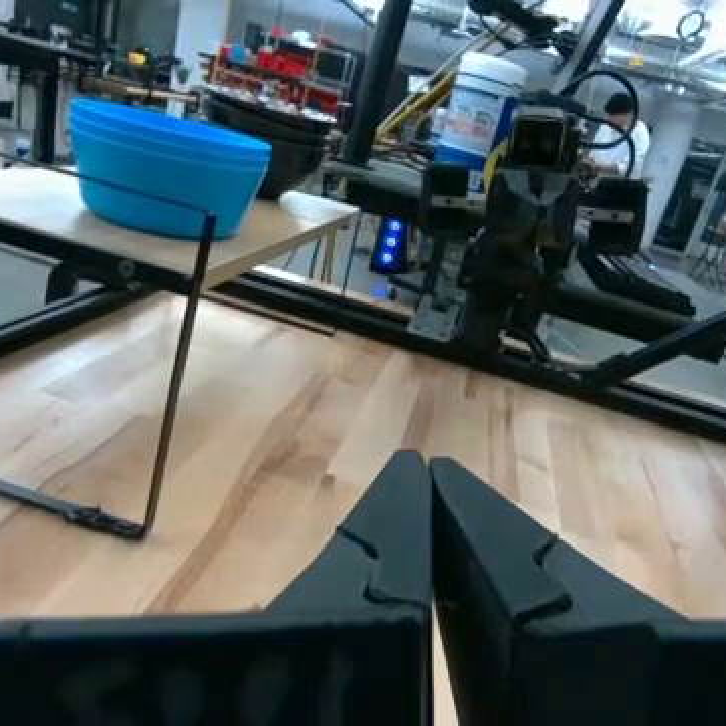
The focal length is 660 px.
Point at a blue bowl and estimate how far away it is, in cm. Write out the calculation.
Location: (182, 138)
Opposite edges: (71, 111), (269, 157)
Size in the image = sqrt((269 - 71)^2 + (157 - 111)^2) = 203 px
True size: about 11.5 cm
Distance = focal length * true size / size in the image = 660 * 11.5 / 203 = 37.4 cm
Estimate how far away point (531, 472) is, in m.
0.589
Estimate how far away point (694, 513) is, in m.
0.579
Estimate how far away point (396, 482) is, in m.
0.091
